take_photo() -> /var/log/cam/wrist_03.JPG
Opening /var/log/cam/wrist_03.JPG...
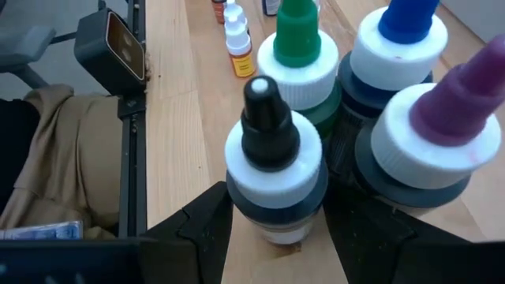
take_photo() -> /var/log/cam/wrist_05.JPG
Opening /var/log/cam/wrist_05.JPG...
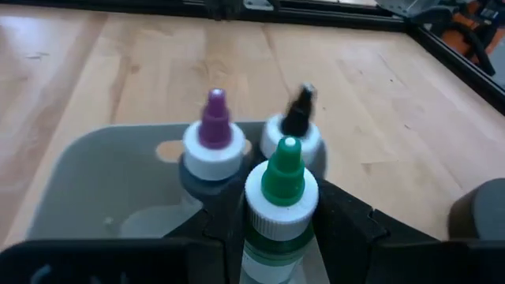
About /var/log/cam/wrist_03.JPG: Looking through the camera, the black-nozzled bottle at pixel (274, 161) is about 66 mm away.
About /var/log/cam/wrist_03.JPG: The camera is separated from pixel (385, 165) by 73 mm.
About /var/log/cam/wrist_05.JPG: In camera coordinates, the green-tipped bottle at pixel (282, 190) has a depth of 81 mm.
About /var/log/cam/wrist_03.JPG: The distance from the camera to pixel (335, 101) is 92 mm.
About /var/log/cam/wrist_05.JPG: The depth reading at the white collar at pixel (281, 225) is 84 mm.
